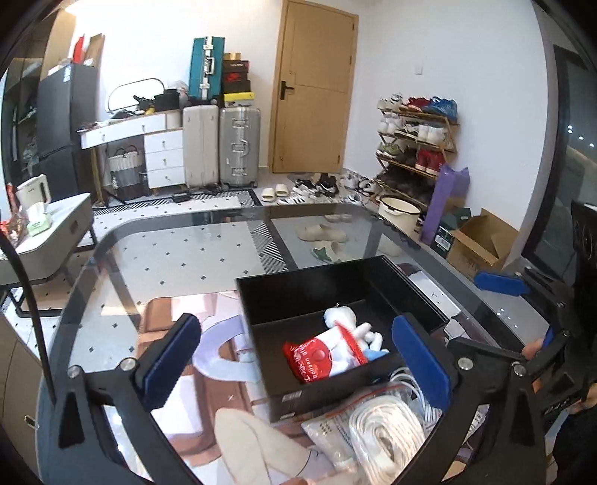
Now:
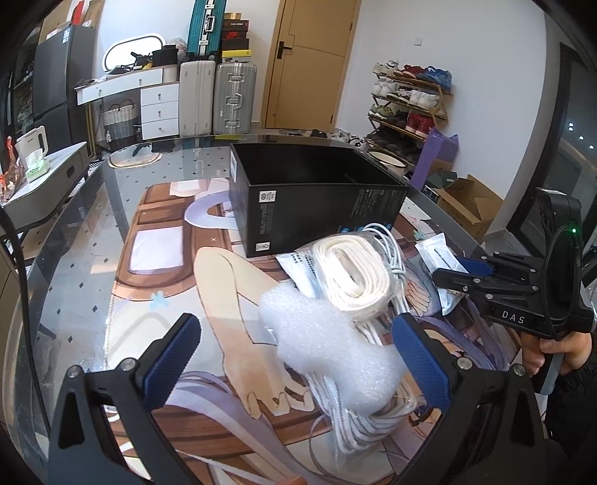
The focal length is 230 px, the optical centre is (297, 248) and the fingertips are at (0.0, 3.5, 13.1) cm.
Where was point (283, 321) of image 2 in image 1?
out of view
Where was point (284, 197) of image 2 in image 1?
[310, 389]
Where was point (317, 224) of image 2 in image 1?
[345, 389]
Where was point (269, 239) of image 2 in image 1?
[294, 410]
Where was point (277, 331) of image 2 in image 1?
out of view
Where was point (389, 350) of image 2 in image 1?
out of view
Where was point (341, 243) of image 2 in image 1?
[379, 414]
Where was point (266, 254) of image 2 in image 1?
[290, 418]
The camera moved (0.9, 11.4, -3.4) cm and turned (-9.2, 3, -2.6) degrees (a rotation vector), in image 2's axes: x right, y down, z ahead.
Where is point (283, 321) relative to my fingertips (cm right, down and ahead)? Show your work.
Same point in image 1: out of view, so can't triangulate
Depth ~ 12.4 cm
Right of the camera ~ -0.8 cm
Down from the camera ~ 4.1 cm
Offset = (right, down, depth) - fingertips = (-0.8, 4.1, 12.4) - (0.0, 3.5, 13.1) = (-0.8, 0.6, -0.7) cm
Between the fingers? yes
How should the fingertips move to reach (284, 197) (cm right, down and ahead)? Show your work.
Same point in image 1: (310, 389)
Lens distortion: too large to triangulate
Depth ~ 18.1 cm
Right of the camera = (x - centre x) * depth / focal length = (284 - 297) * 18.1 / 230 = -1.0 cm
Down from the camera = (y - centre y) * depth / focal length = (197 - 248) * 18.1 / 230 = -4.0 cm
Offset = (right, down, depth) - fingertips = (-1.0, -4.0, 18.1) - (0.0, 3.5, 13.1) = (-1.0, -7.5, 5.0) cm
Between the fingers? no
